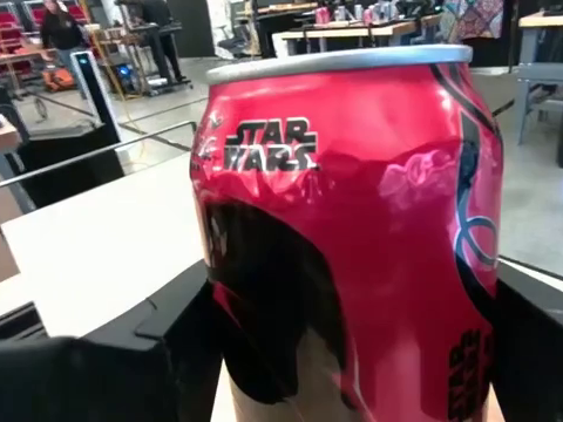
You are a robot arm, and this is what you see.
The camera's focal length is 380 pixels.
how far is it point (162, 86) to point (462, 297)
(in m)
5.072 m

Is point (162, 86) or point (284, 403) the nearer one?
point (284, 403)

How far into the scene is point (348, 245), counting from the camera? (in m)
0.062 m

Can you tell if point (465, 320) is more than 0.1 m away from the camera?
no

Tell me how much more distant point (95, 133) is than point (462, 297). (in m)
2.036 m

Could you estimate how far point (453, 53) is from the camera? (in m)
0.062 m

